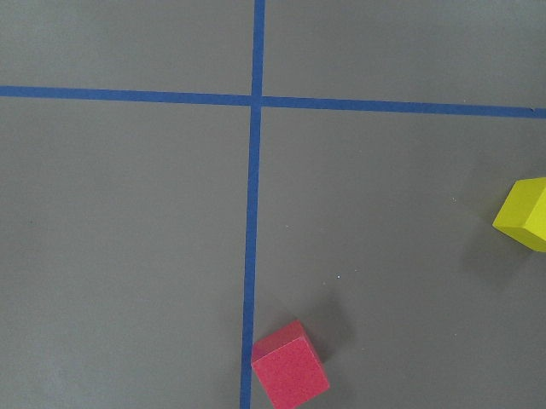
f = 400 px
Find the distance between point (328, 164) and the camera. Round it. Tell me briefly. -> Point (328, 164) is at a depth of 38 centimeters.
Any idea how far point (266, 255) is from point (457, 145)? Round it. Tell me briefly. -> Going straight from point (266, 255) to point (457, 145) covers 21 centimeters.
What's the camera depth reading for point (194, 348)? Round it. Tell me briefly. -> Along the camera's viewing axis, point (194, 348) is 37 centimeters out.
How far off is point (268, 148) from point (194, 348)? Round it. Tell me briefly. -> Point (194, 348) and point (268, 148) sit about 20 centimeters from each other.
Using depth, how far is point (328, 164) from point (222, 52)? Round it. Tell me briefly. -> As the crow flies, point (328, 164) to point (222, 52) is 15 centimeters.
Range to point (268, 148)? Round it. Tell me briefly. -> The photo places point (268, 148) at a depth of 38 centimeters.
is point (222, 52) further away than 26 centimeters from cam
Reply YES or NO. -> YES
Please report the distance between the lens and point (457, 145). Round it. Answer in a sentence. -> The estimated depth of point (457, 145) from the camera is 38 centimeters.
